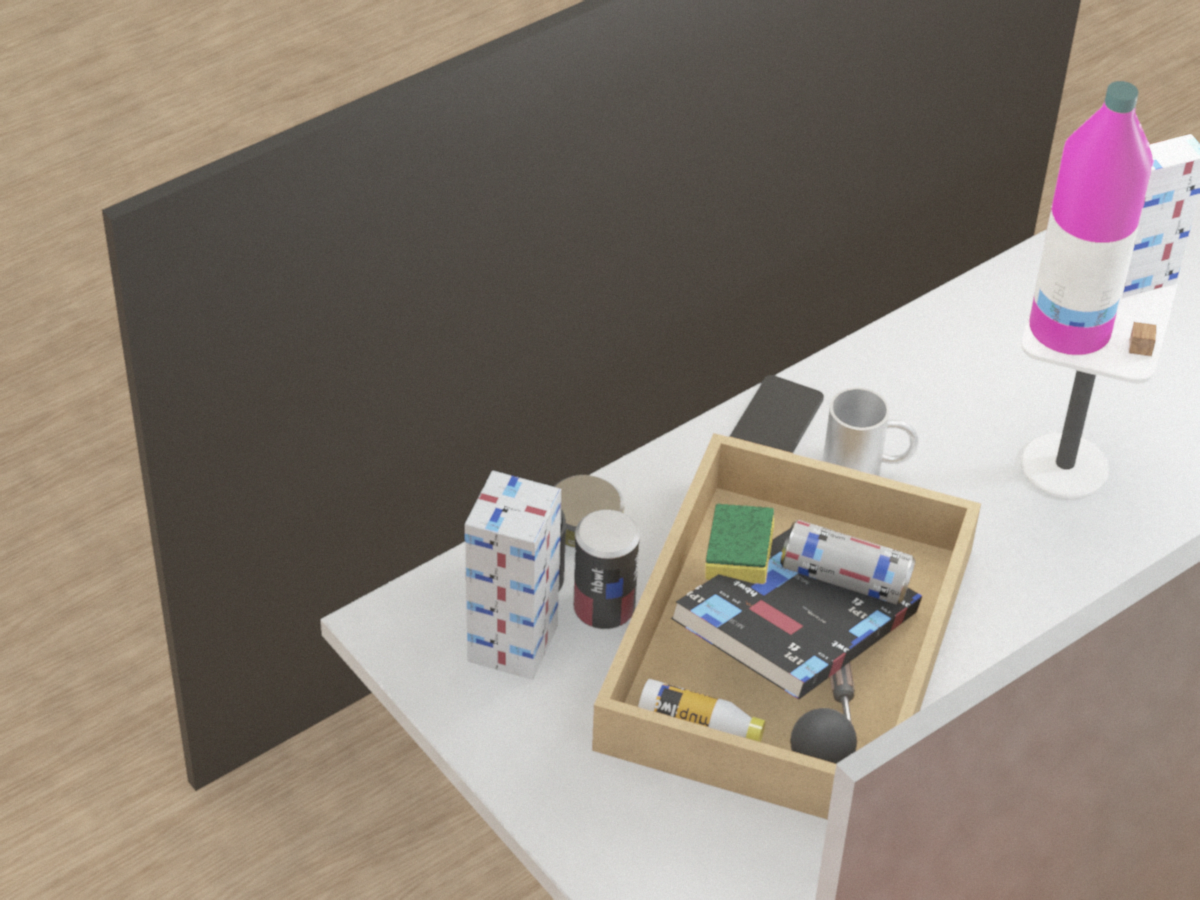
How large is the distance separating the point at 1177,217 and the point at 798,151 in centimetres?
79.3

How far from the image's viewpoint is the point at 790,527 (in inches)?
103.83

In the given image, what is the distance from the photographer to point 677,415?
352.4cm

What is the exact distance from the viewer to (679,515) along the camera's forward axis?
2675 mm

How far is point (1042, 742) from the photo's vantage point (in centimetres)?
201.1

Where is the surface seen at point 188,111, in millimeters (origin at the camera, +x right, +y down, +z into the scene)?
(-704, -579, 4324)

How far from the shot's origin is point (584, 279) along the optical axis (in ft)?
10.49

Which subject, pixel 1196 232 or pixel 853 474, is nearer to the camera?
pixel 853 474

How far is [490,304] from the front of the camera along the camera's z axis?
10.199 ft

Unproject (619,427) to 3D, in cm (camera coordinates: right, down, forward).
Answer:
(2.7, -3.1, 345.1)

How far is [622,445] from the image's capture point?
348.3 cm

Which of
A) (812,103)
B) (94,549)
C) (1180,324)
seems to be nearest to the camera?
(1180,324)

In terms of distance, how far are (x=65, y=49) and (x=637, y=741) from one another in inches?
93.29

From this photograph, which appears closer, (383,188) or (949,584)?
(949,584)

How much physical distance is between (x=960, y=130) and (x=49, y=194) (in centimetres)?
154.4

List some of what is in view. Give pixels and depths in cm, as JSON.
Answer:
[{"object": "ball", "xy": [824, 735], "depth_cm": 249.0}, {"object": "box", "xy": [512, 574], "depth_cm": 250.2}]

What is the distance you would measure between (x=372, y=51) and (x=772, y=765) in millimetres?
2298

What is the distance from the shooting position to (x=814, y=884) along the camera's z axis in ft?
8.03
